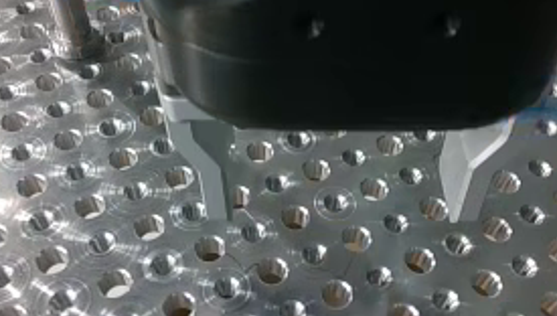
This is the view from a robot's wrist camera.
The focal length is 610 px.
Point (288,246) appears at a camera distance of 18.6 cm.
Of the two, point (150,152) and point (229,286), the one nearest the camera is point (229,286).
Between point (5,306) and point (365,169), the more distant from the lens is point (365,169).
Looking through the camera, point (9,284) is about 17.5 cm away.
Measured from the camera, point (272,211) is 19.3 cm away.
